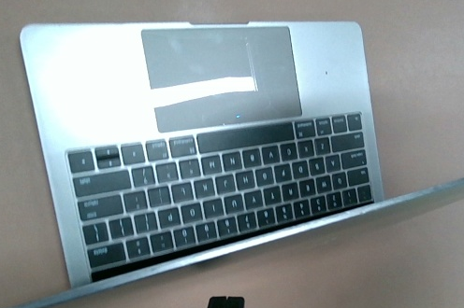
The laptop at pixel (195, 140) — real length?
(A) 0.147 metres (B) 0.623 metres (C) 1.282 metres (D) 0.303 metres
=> (D) 0.303 metres
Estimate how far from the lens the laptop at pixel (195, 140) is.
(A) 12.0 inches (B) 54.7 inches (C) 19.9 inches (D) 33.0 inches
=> (A) 12.0 inches
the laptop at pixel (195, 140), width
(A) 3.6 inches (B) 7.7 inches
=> (B) 7.7 inches
